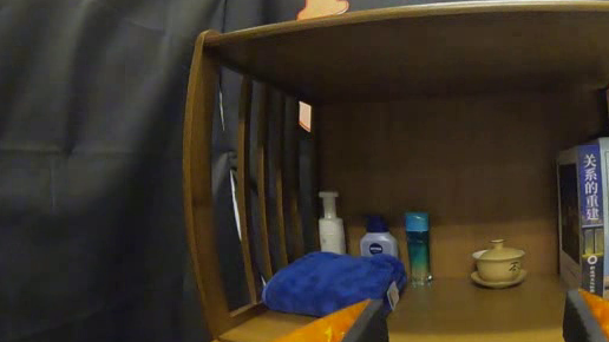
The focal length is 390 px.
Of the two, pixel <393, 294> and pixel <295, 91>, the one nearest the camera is pixel <393, 294>.
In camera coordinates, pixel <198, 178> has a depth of 46.3 cm.
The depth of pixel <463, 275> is 65.9 cm.
